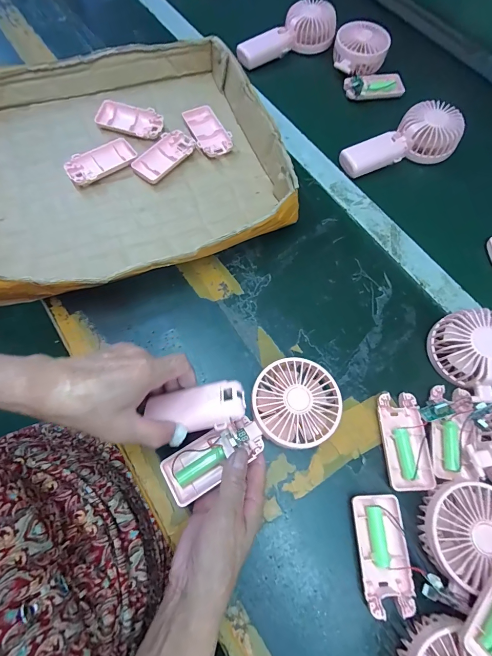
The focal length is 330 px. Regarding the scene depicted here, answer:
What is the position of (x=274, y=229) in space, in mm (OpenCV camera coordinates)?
(36, -124, 419)

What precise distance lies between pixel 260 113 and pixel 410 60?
360 mm

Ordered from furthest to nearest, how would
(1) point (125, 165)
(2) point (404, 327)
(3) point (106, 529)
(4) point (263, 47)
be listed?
(4) point (263, 47)
(1) point (125, 165)
(2) point (404, 327)
(3) point (106, 529)

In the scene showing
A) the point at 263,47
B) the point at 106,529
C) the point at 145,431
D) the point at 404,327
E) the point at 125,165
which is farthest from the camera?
the point at 263,47

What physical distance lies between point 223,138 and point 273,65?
0.223m

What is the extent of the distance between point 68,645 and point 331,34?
853 millimetres

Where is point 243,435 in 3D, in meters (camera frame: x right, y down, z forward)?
(-0.002, 0.103, 0.319)

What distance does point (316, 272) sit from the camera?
431 mm

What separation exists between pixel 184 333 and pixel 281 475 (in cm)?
18.8

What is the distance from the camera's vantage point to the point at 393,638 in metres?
0.290

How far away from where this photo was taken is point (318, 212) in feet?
1.514

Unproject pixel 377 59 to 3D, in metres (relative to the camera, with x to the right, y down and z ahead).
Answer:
(0.223, -0.455, 0.566)

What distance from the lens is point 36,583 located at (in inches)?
8.52

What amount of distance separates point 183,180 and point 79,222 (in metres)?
0.153

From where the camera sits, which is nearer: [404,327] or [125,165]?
[404,327]

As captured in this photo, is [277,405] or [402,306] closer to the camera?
[277,405]

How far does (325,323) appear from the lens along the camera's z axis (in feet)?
1.329

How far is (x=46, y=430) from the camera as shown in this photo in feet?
1.432

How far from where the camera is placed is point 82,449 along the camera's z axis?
1.296 feet

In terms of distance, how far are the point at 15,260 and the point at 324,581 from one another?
0.482 metres

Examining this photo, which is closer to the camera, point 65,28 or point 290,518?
point 290,518

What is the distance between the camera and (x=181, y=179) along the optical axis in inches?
18.78

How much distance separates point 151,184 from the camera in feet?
1.552
